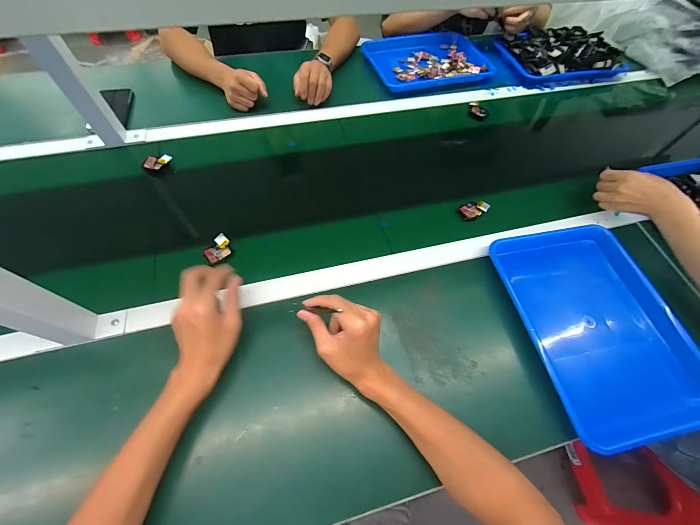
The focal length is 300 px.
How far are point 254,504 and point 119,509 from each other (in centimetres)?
14.9

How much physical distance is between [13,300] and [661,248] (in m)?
1.008

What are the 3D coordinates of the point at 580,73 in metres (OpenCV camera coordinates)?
(0.642, -0.525, 0.823)

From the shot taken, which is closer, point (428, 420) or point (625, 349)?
point (428, 420)

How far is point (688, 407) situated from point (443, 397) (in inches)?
14.54

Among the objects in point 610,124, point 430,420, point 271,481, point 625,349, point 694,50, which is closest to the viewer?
point 430,420

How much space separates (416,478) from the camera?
368mm

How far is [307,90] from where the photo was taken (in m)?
0.698

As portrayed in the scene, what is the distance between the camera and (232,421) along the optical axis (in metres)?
0.415

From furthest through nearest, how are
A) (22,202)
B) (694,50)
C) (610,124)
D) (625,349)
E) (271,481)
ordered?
(610,124) → (694,50) → (22,202) → (625,349) → (271,481)

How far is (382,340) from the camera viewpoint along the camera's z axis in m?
0.465

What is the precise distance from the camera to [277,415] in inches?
16.48

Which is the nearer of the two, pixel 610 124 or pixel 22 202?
pixel 22 202

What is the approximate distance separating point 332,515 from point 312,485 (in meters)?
0.040

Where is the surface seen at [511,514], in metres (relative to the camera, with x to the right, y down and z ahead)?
(0.171, 0.266, 0.313)

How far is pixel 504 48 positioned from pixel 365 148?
59.6cm

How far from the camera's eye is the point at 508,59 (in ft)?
2.802

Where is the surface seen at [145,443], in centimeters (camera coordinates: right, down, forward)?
(-23.0, 20.3, 33.3)

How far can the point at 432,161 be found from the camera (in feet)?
2.352

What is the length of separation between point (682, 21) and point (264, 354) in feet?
4.541

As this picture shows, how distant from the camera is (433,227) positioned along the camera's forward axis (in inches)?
22.75

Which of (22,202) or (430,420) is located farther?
(22,202)

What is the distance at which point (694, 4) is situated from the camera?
77.7cm
